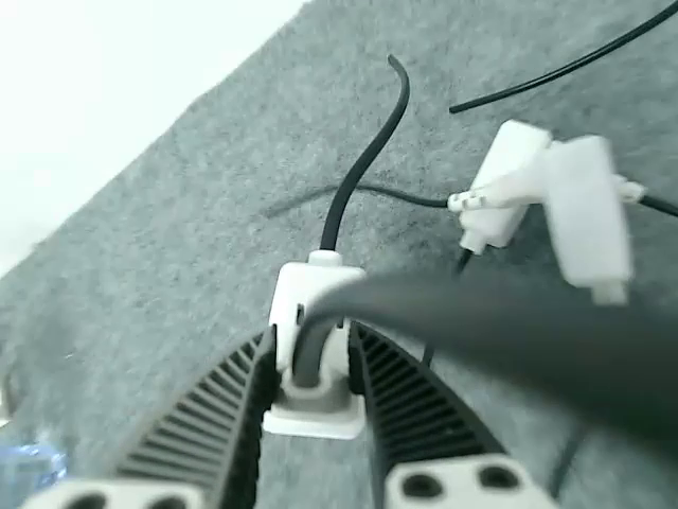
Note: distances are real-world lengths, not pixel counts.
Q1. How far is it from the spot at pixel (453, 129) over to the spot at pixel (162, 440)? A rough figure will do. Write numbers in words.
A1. two hundred six millimetres

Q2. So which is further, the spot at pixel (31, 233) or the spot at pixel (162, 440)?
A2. the spot at pixel (31, 233)

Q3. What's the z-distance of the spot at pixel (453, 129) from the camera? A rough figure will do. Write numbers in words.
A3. two hundred forty-three millimetres

